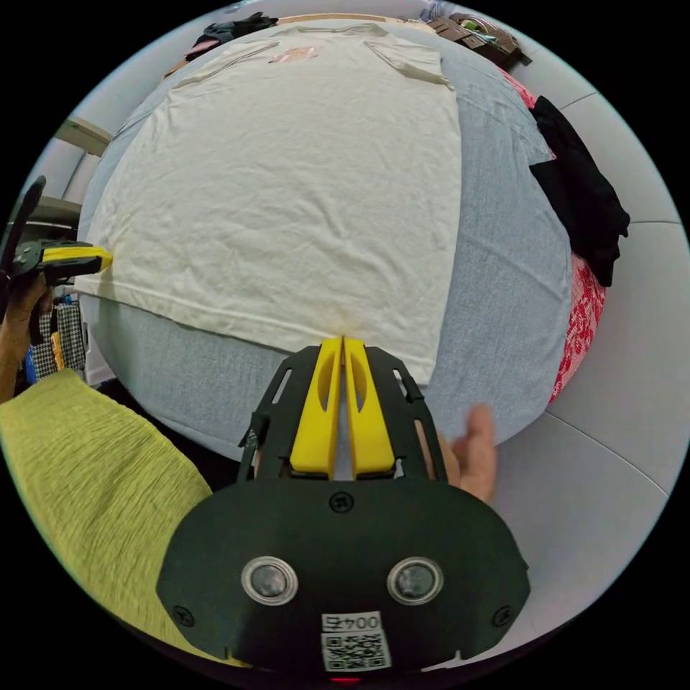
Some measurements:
Is point x=190, y=246 more in the foreground than point x=508, y=310?
Yes
Estimate, in the real 3D scene, the distance from point x=508, y=310 to point x=492, y=198.
17.3 cm
Please determine how far apart point x=264, y=218 and point x=444, y=192 are.
22.9 cm
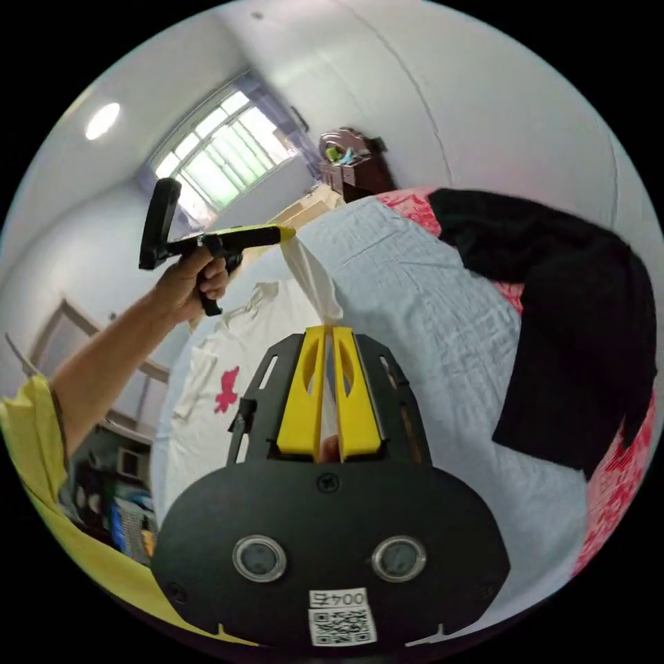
Is point x=256, y=314 more in the foreground than point x=230, y=372?
No
Estimate, in the real 3D scene, the distance from point x=501, y=389 to point x=309, y=323.
38.3 cm
Please determine how far apart point x=446, y=423 and point x=409, y=342 are.
14.1 cm
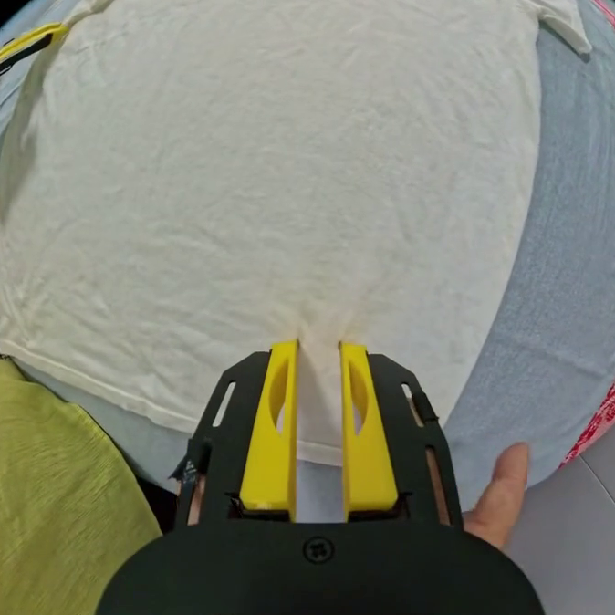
Estimate, in the real 3D scene, the distance from point x=369, y=331 to point x=479, y=182.
16.1 cm
Please determine how far apart point x=463, y=479 and point x=110, y=283 are.
50.6 cm
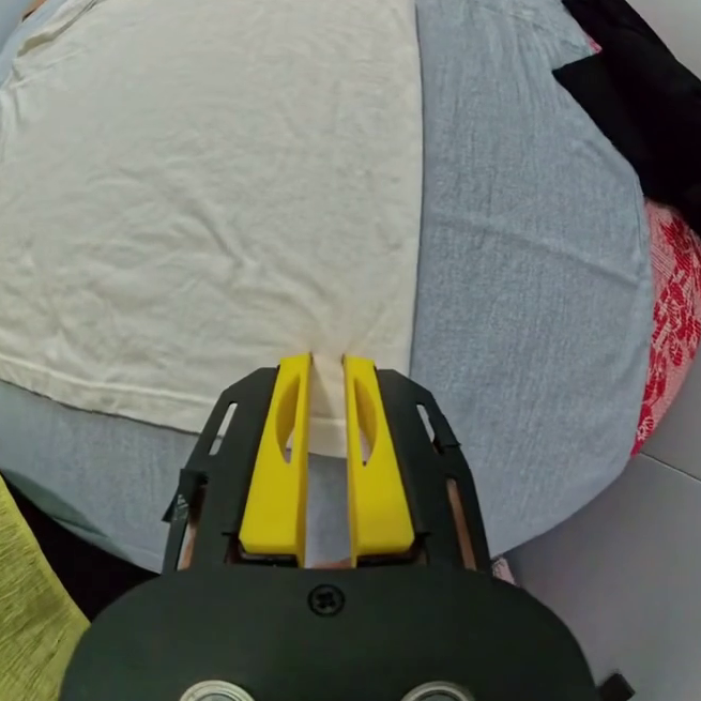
Estimate, in the real 3D scene, the distance from point x=414, y=278 to point x=142, y=408.
24.9 cm
Please determine how far apart point x=561, y=264 and point x=353, y=268 are.
19.6 cm
